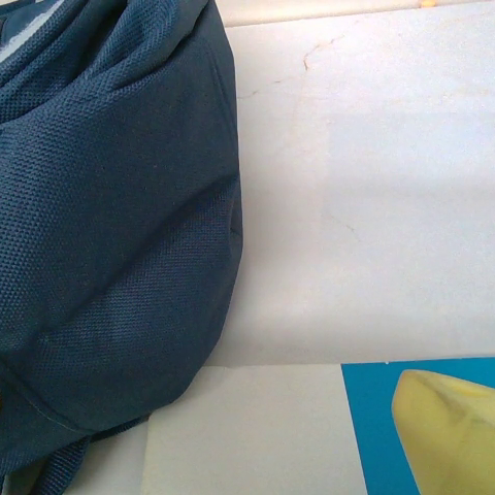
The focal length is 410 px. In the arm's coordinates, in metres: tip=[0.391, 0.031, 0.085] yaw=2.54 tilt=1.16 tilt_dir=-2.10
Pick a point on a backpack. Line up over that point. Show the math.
Backpack: pixel (53, 213)
Where the gripper would land: (225, 461)
Error right in the image ≈ -0.031 m
Error up in the image ≈ 0.035 m
Image right, in the arm's axes = (cos(yaw), sin(yaw)) = (cos(2.54), sin(2.54)) = (-0.824, 0.566)
Image up, in the arm's axes = (-sin(yaw), cos(yaw)) = (-0.566, -0.824)
Move = error right × image right + error up × image up = -0.031 × (-0.824, 0.566) + 0.035 × (-0.566, -0.824) = (0.006, -0.046) m
Target = tip + move = (0.391, 0.031) + (0.006, -0.046) = (0.397, -0.015) m
Distance to move = √(0.006² + (-0.046)²) = 0.046 m
Already lined up (within 0.02 m)? 0.046 ≥ 0.02, so no
